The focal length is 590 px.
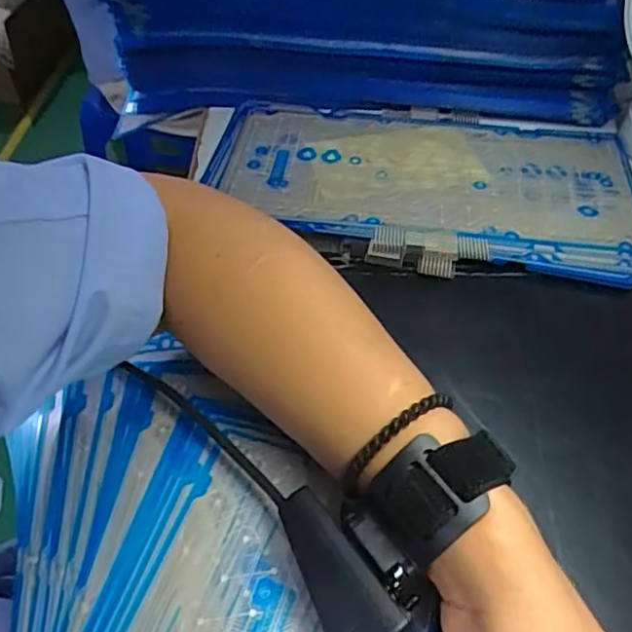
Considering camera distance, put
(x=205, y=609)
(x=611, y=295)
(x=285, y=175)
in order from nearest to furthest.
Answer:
1. (x=205, y=609)
2. (x=611, y=295)
3. (x=285, y=175)

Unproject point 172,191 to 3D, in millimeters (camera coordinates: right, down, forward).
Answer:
(-70, -61, 290)

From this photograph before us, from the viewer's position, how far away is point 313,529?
0.774ft

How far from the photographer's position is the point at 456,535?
0.665 feet

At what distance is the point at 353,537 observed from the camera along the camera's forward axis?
0.759 feet

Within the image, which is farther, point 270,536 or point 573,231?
point 573,231

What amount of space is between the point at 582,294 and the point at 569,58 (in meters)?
0.21

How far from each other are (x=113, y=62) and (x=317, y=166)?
2.460 feet

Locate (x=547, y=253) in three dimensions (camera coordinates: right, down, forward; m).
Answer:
(0.153, -0.041, 0.388)

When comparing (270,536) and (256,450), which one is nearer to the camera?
(270,536)

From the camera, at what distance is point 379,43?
1.570 ft

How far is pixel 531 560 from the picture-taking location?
7.62 inches

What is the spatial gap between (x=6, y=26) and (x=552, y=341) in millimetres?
2190

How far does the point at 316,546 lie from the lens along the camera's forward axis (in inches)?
9.13

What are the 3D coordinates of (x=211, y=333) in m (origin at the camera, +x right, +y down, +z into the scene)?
(-0.046, 0.008, 0.265)

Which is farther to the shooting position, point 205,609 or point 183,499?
point 183,499

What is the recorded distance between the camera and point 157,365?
338 mm

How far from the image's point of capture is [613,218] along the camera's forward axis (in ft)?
1.33

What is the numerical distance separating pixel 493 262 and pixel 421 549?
0.23m

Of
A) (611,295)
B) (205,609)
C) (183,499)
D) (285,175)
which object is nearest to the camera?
(205,609)

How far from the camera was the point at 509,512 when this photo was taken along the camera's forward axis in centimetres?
20.4

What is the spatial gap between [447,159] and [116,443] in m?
0.31

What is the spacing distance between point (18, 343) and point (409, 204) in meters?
0.28
